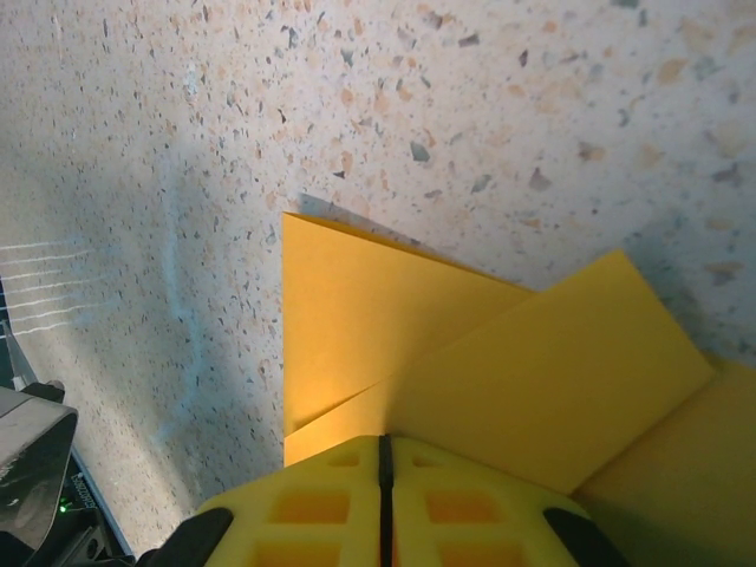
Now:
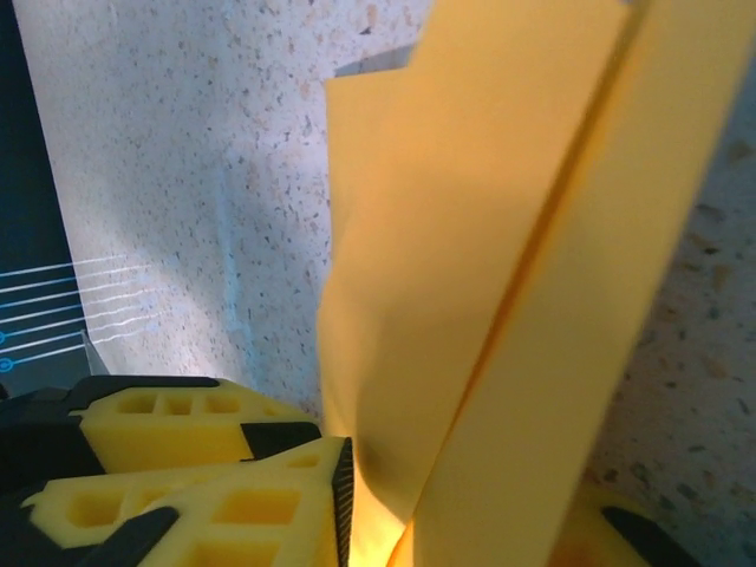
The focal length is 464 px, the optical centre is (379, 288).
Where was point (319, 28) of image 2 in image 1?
[290, 149]
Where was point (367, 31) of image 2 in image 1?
[342, 175]
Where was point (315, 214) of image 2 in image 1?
[274, 319]
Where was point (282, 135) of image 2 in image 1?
[244, 232]
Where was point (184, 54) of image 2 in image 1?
[139, 106]
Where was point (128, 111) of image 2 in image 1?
[70, 131]
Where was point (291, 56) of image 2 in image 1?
[258, 161]
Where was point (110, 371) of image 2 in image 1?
[35, 372]
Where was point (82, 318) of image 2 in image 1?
[4, 307]
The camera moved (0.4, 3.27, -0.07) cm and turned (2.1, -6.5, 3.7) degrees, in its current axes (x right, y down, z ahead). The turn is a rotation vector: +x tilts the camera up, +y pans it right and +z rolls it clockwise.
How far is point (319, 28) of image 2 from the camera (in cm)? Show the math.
Same point in image 1: (290, 149)
Lens distortion: small
Without the rotation = (290, 149) rotated by (-2.1, 6.5, -3.7) degrees = (336, 174)
Shift in y = 174 − 28 = 146 px
Pixels from centre = 174 − 288 = -114 px
Depth = (focal length × move down − pixels from centre × move ahead) ÷ shift = (464 × 3.27 − (-114) × (-0.07)) ÷ 146 = (1517.28 − 7.98) ÷ 146 = 1509.3 ÷ 146 = 10.3 cm
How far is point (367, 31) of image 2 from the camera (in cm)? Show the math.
Same point in image 1: (342, 175)
Lens distortion: small
Without the rotation = (342, 175) rotated by (-2.1, 6.5, -3.7) degrees = (388, 194)
Shift in y = 194 − 31 = 163 px
Pixels from centre = 194 − 288 = -94 px
Depth = (focal length × move down − pixels from centre × move ahead) ÷ shift = (464 × 3.27 − (-94) × (-0.07)) ÷ 163 = (1517.28 − 6.58) ÷ 163 = 1510.7 ÷ 163 = 9.3 cm
